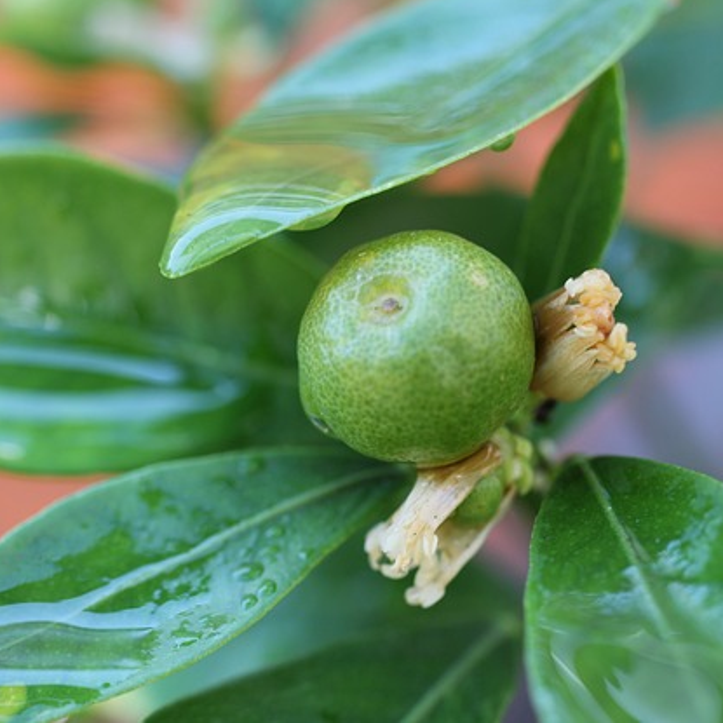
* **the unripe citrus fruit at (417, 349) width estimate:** 0.019 metres
